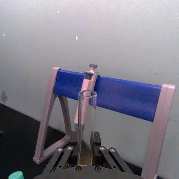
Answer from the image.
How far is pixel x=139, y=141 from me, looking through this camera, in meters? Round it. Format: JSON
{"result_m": 0.43}
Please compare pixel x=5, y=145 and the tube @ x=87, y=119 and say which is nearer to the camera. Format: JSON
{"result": "tube @ x=87, y=119"}
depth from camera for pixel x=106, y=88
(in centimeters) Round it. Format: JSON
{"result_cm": 33}
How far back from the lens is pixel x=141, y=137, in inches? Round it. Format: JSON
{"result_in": 17}
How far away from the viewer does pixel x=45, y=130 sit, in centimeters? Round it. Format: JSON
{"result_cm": 41}
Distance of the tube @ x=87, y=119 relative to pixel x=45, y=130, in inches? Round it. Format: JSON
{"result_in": 12}
